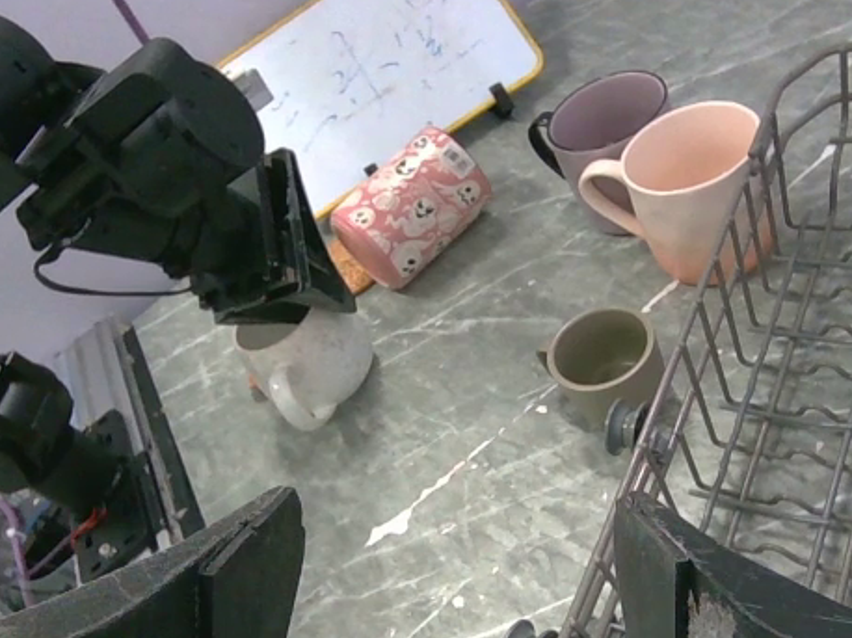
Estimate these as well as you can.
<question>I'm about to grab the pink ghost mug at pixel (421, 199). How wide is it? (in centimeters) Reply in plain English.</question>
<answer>To grasp the pink ghost mug at pixel (421, 199), the gripper must open about 8.3 cm.</answer>
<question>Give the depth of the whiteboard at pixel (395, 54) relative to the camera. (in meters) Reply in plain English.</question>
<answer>In camera coordinates, the whiteboard at pixel (395, 54) has a depth of 0.742 m.</answer>
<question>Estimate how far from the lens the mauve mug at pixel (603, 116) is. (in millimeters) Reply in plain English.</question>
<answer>The mauve mug at pixel (603, 116) sits 563 mm from the camera.</answer>
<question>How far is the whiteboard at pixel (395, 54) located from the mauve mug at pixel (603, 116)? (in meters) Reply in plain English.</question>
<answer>The segment joining the whiteboard at pixel (395, 54) and the mauve mug at pixel (603, 116) has a length of 0.290 m.</answer>
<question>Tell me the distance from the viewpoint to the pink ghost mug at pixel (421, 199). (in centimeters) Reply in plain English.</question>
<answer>The camera is separated from the pink ghost mug at pixel (421, 199) by 59.5 cm.</answer>
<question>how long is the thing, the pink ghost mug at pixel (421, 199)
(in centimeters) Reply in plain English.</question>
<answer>A ruler laid along the pink ghost mug at pixel (421, 199) would read about 12.6 cm.</answer>
